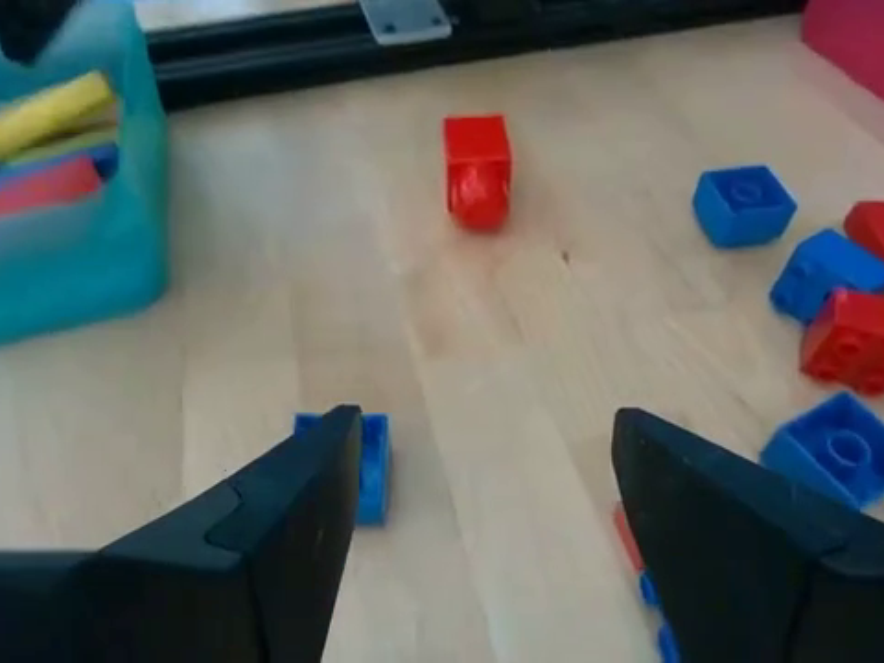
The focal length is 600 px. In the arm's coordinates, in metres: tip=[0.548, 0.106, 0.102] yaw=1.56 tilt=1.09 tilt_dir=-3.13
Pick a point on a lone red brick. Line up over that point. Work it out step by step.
Lone red brick: at (474, 168)
Going straight down, the gripper lands at: (491, 618)
Offset right in the picture ≈ 0.004 m
Offset up in the picture ≈ 0.186 m
Picture right, in the arm's axes = (cos(yaw), sin(yaw)) = (cos(1.56), sin(1.56)) = (0.011, 1.000)
Picture up, in the arm's axes = (-sin(yaw), cos(yaw)) = (-1.000, 0.011)
Move = offset right × picture right + offset up × picture up = 0.004 × (0.011, 1.000) + 0.186 × (-1.000, 0.011) = (-0.186, 0.006) m
Goal = tip + move = (0.548, 0.106) + (-0.186, 0.006) = (0.362, 0.112) m
Length of the move = √((-0.186)² + 0.006²) = 0.186 m
Already lined up (within 0.02 m)? 0.186 ≥ 0.02, so no
